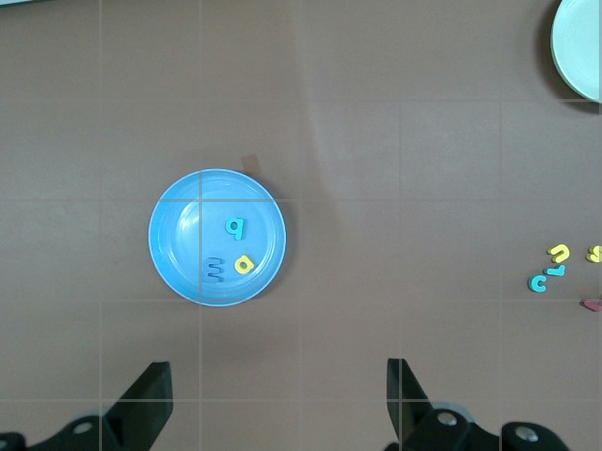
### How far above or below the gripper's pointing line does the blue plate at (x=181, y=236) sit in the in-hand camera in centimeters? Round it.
up by 2 centimetres

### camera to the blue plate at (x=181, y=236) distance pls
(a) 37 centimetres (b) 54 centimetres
b

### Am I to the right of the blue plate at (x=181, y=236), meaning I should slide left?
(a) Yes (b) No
a

